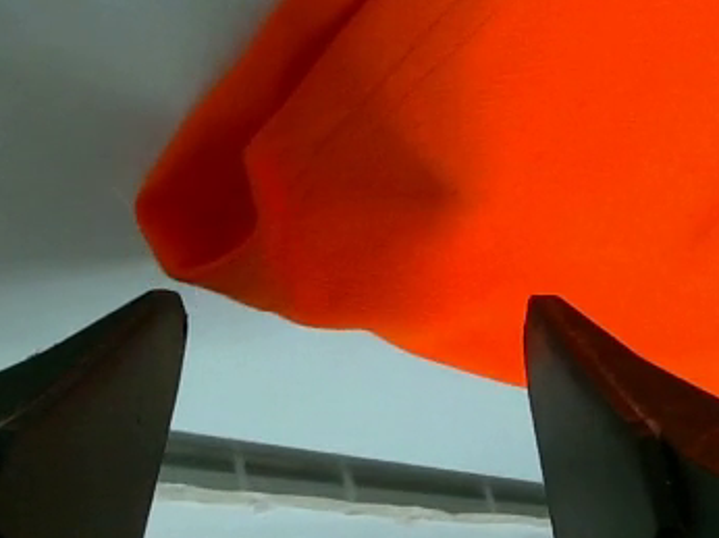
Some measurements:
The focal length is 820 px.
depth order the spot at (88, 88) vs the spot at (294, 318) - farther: spot at (294, 318)
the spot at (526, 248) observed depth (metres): 0.18
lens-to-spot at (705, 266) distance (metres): 0.21
